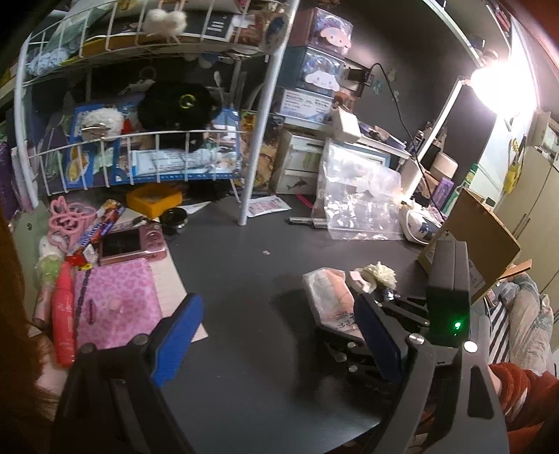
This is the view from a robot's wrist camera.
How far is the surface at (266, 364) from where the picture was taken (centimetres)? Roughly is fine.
18 cm
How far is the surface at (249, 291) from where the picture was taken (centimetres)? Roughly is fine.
25 cm
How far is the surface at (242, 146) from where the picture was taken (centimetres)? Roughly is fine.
34 cm
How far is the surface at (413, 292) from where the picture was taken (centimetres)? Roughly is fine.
30 cm
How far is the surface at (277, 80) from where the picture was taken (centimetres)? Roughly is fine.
34 cm
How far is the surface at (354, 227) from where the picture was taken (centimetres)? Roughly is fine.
37 cm
